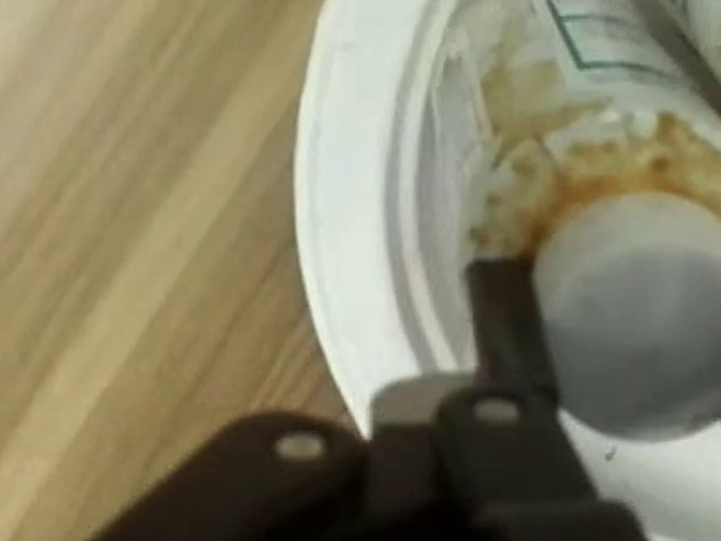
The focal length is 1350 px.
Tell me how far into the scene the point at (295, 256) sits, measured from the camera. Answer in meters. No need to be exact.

Somewhere near 0.27 m.

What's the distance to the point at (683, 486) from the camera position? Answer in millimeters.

The camera is 288 mm from the point at (683, 486).

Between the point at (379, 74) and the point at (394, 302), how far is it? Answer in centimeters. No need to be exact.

~5 cm

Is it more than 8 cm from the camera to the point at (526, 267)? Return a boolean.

true

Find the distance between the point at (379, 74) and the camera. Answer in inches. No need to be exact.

The point at (379, 74) sits about 9 in away.

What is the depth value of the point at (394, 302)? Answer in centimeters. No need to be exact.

26 cm.

